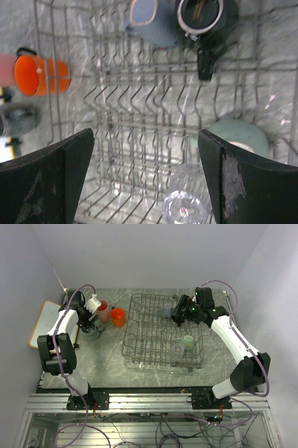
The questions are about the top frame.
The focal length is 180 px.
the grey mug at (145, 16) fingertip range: 17.2 cm.
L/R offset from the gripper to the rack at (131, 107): Left by 4.3 cm.
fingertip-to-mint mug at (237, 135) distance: 15.9 cm.
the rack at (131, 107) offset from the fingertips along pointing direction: 17.1 cm.
